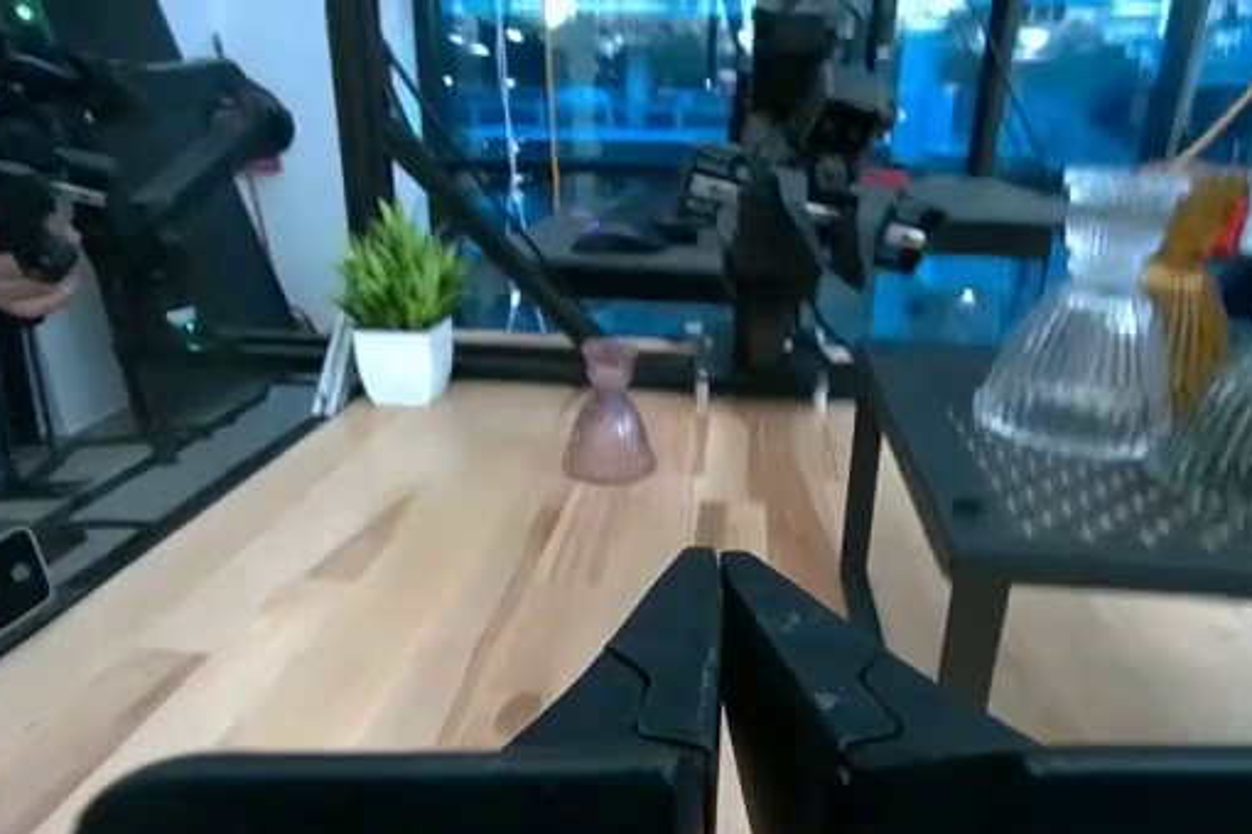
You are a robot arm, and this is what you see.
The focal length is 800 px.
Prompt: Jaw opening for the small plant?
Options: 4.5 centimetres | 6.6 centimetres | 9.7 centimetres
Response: 9.7 centimetres

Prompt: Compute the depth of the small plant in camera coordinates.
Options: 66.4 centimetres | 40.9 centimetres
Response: 66.4 centimetres

